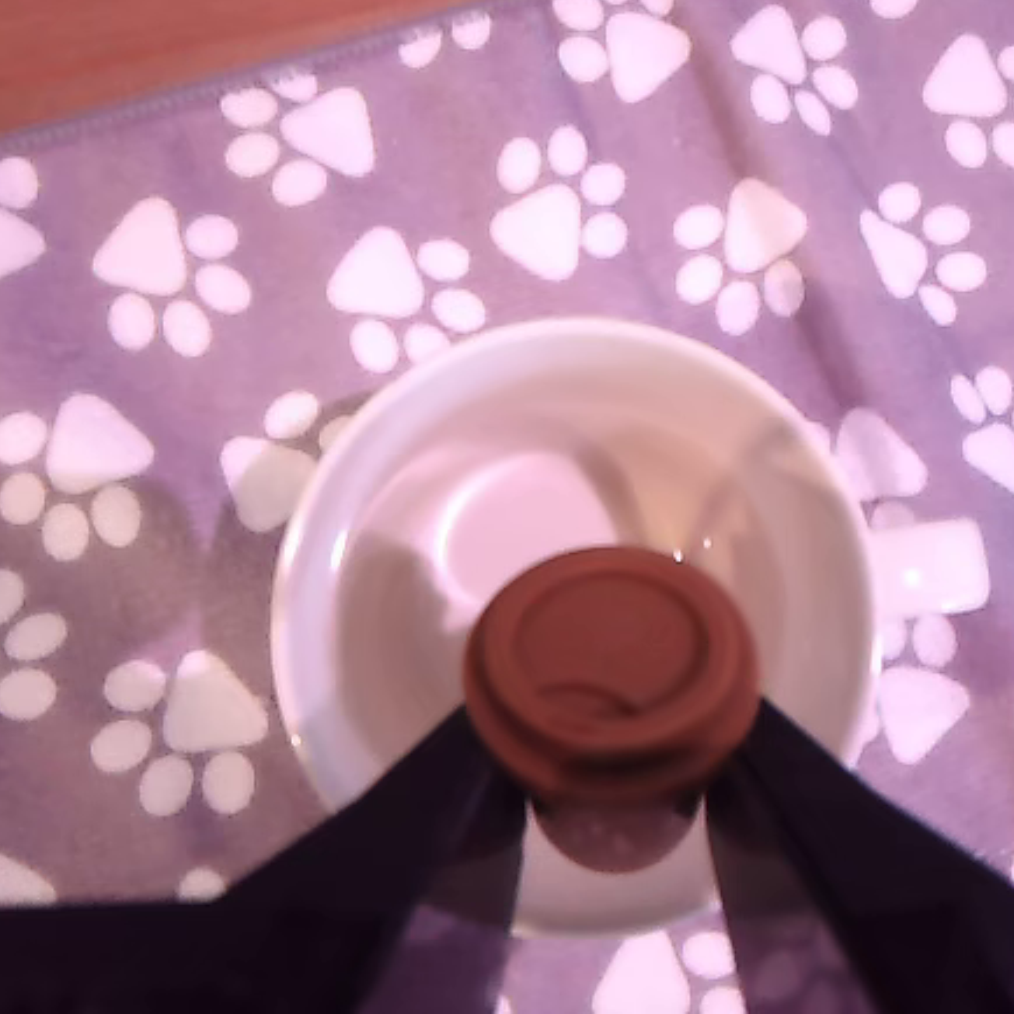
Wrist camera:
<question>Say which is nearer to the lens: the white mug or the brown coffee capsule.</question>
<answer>brown coffee capsule</answer>
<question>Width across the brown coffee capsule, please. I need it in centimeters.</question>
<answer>2.6</answer>
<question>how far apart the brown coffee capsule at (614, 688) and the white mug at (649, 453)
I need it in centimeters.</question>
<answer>7.7</answer>
